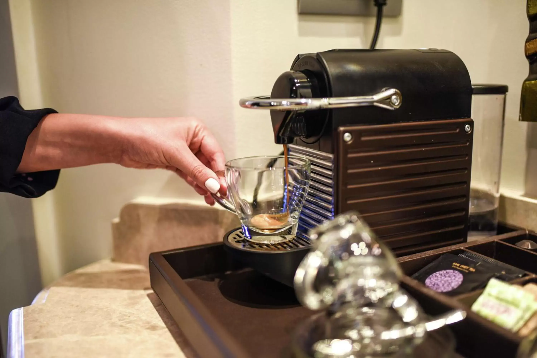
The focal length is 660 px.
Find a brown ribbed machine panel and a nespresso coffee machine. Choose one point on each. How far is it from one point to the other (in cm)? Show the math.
Brown ribbed machine panel: pixel (407, 181), depth ~ 66.4 cm
Nespresso coffee machine: pixel (374, 147), depth ~ 64.2 cm
Gap in the image plane ~ 5.0 cm
Depth gap = 66.4 - 64.2 = 2.2 cm
Total distance = sqrt(gap in the image plane**2 + depth gap**2) = sqrt(5.0**2 + 2.2**2) = 5.5 cm
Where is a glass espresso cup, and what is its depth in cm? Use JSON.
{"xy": [267, 195], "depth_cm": 67.0}
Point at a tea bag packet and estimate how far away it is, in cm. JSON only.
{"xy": [464, 272], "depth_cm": 63.8}
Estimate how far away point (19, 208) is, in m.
0.881
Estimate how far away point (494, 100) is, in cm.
79.4
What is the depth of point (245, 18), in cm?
80.4
